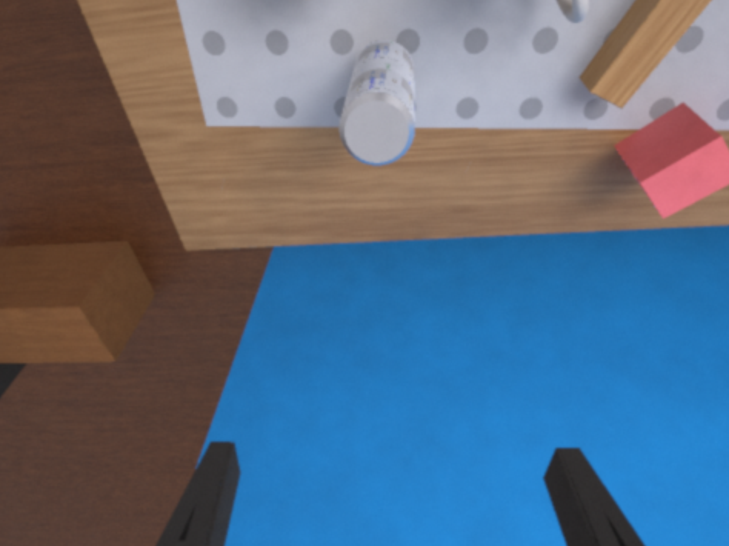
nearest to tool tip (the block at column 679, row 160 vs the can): the can
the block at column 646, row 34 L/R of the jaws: right
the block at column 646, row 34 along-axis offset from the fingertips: 35 cm
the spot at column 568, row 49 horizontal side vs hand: right
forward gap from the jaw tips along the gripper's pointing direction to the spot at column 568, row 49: 39 cm
